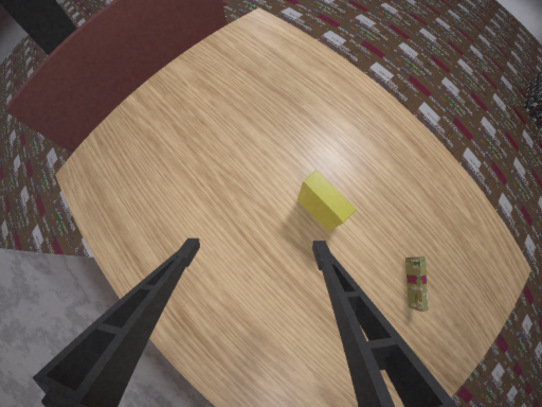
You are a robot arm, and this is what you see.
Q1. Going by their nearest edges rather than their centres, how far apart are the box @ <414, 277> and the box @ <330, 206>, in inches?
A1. 4.1

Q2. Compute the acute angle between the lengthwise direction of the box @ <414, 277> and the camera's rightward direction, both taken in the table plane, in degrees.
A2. 86

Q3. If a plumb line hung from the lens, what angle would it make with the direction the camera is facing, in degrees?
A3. 12

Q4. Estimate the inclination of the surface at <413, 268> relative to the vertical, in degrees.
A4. 0

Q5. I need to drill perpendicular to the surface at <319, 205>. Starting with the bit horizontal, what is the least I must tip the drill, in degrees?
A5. 1

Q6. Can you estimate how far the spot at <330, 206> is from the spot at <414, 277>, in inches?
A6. 6.0

